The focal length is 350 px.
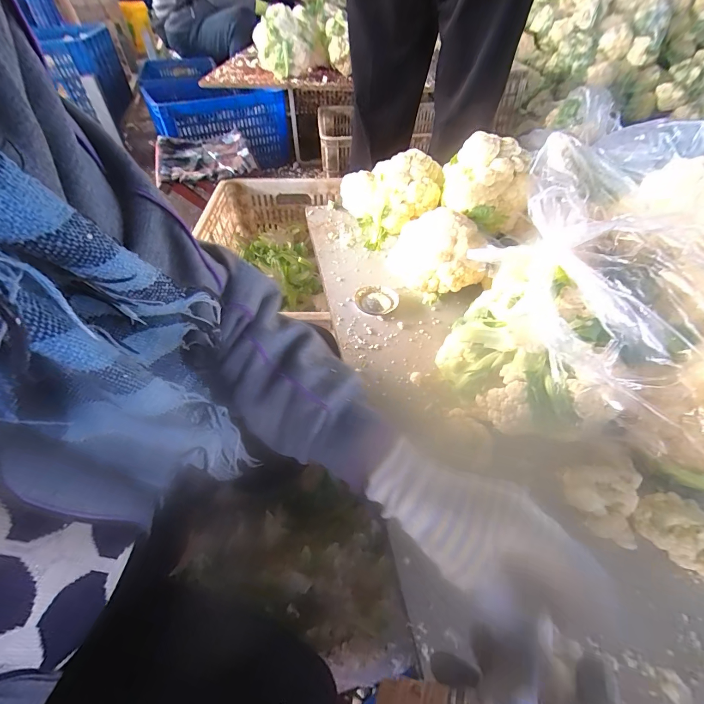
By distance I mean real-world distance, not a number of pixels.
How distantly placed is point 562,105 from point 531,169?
53.93 inches

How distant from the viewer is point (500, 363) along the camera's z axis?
0.352 metres

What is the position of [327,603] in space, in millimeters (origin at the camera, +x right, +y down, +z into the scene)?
(-35, 361, 507)

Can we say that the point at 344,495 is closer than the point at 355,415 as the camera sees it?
No

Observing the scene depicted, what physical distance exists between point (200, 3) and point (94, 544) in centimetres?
237.0

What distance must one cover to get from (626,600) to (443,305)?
380 mm

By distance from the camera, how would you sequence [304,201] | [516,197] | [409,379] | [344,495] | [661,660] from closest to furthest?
1. [661,660]
2. [409,379]
3. [516,197]
4. [344,495]
5. [304,201]

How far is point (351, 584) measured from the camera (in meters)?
0.523

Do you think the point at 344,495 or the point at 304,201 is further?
the point at 304,201

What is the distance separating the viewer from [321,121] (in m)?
1.245

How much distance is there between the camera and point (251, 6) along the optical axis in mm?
1749

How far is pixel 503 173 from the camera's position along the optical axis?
485mm

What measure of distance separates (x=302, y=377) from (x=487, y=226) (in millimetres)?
397

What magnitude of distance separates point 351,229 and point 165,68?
199.2 centimetres

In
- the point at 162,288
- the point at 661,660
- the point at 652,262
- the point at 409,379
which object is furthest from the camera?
the point at 409,379

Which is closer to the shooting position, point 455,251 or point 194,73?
point 455,251

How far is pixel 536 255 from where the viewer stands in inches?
15.56

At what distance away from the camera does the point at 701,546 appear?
307mm

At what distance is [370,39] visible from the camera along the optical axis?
81.5 cm

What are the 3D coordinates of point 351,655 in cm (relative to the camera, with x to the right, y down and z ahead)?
(-0.1, 39.4, 46.0)

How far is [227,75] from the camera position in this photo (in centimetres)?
125.6

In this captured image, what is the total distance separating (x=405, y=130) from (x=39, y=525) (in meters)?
1.087

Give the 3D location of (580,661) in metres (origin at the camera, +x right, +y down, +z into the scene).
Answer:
(0.130, 0.176, 0.201)
